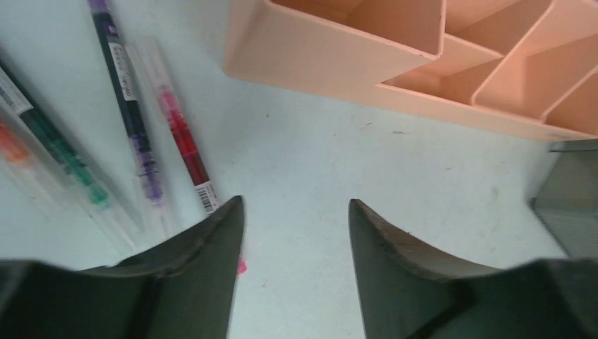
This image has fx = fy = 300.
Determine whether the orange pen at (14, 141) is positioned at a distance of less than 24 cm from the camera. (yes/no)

yes

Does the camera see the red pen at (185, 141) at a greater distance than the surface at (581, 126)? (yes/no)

no

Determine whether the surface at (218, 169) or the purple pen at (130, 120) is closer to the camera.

the purple pen at (130, 120)

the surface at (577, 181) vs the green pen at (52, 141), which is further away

the surface at (577, 181)

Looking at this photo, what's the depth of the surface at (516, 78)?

25.1 cm

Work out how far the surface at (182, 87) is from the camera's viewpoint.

17.5 cm

